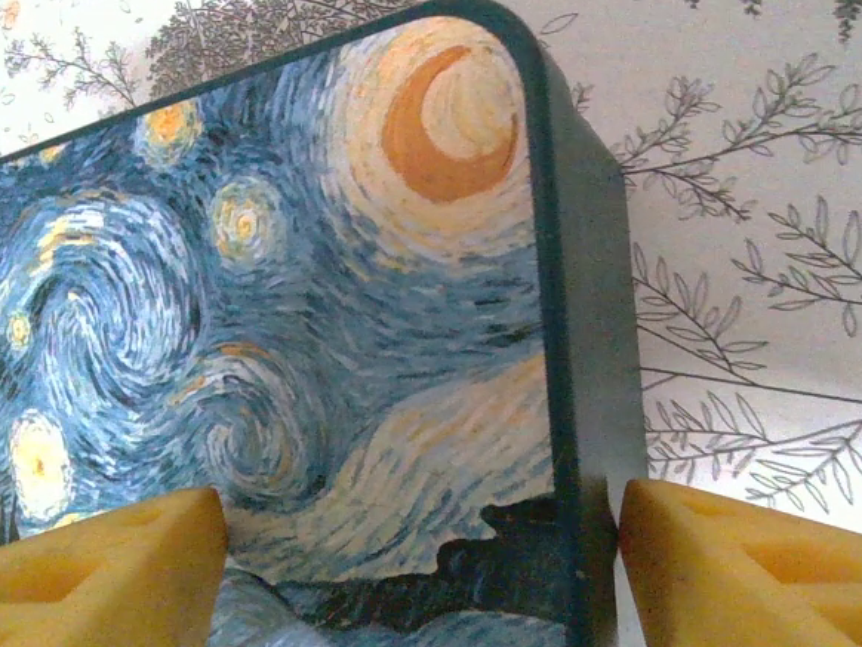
Question: Gripper-to-lid located at (308, 308) alignment offset, please. Report lengths in centimeters.
Answer: 1.7 centimeters to the left, 3.3 centimeters up

Question: How far away from the viewer does the lid located at (308, 308) sit, in centimeters?
Answer: 8.6 centimeters

